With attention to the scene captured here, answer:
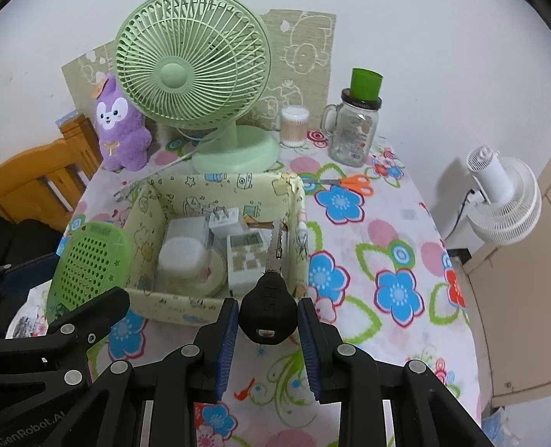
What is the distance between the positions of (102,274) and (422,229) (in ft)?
1.398

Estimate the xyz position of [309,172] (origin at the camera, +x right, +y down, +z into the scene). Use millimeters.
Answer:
(61, -93, 424)

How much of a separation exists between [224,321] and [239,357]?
0.575 feet

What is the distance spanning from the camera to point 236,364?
0.227m

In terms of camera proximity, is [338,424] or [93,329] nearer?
[93,329]

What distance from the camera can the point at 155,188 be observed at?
0.275 m

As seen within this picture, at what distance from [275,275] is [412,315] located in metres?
0.241

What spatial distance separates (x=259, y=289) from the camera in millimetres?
123

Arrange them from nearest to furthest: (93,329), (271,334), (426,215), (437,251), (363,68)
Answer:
1. (93,329)
2. (271,334)
3. (437,251)
4. (426,215)
5. (363,68)

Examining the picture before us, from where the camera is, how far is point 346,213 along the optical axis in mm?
364

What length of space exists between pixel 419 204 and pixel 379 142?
20.1 cm

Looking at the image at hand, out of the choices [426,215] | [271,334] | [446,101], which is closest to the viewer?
[271,334]

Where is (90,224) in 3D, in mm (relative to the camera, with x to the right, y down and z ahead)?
(-129, -2, 130)

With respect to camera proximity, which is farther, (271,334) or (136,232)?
(136,232)

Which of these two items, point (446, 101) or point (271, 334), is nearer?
point (271, 334)

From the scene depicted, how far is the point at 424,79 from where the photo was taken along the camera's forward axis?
404mm

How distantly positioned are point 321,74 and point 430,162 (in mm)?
439

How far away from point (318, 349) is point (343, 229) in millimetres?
284

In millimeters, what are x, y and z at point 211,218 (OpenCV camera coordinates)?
(-81, -7, 294)

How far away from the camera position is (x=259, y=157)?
422 mm

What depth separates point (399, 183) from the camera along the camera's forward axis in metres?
0.418

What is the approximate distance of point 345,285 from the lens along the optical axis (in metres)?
0.289

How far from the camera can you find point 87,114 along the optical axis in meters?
0.399
